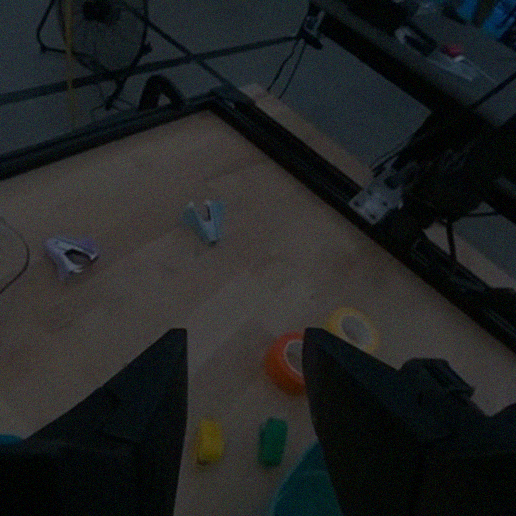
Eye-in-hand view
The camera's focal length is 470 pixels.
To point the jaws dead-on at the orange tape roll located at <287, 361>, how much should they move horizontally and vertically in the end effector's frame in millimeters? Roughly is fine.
right by 76 and down by 196

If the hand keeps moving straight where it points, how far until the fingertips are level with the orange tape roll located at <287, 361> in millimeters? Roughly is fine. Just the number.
307

